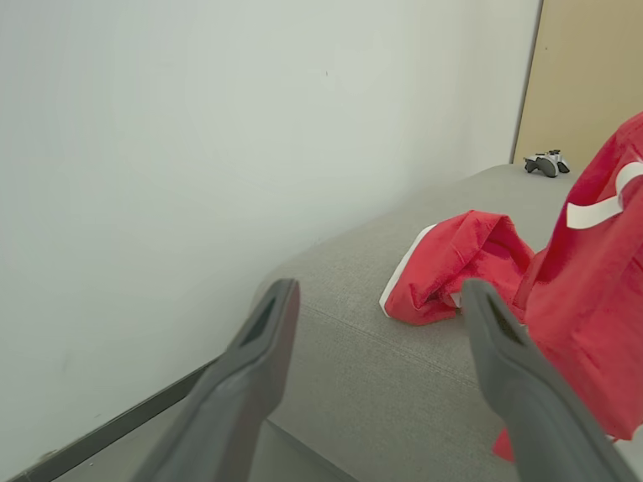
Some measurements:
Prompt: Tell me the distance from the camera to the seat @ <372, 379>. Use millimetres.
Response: 487 mm

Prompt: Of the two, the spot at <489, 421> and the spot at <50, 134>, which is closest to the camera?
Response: the spot at <489, 421>

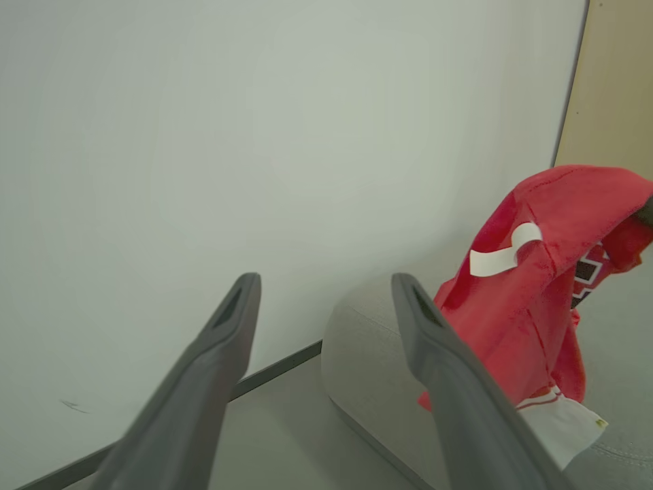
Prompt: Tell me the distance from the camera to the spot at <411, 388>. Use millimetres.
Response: 520 mm

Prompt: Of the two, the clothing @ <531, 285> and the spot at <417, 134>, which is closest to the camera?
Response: the clothing @ <531, 285>

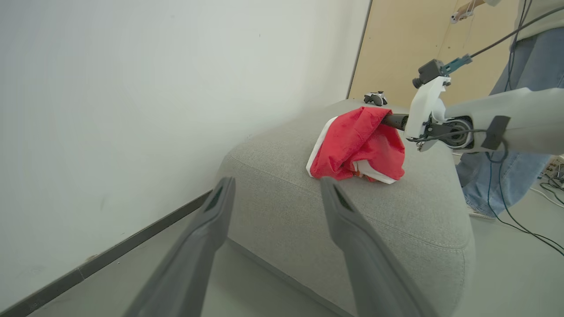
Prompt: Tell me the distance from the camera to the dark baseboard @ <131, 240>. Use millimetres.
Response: 644 mm

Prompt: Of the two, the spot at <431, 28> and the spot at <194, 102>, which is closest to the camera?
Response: the spot at <194, 102>

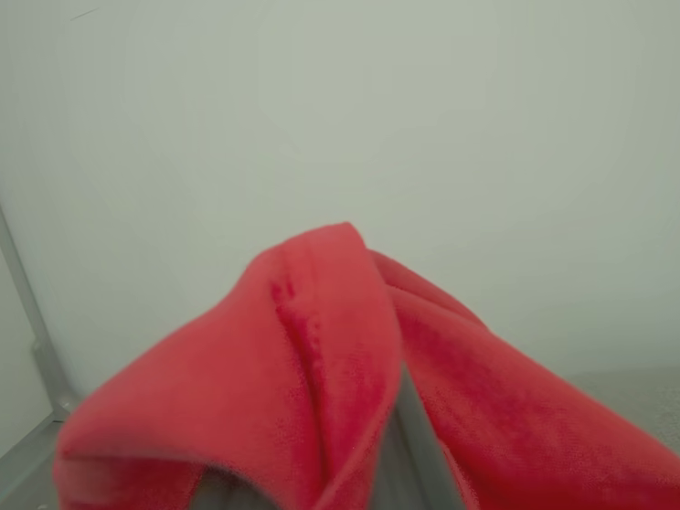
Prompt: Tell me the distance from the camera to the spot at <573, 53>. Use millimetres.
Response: 590 mm

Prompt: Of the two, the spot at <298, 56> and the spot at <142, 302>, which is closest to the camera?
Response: the spot at <298, 56>

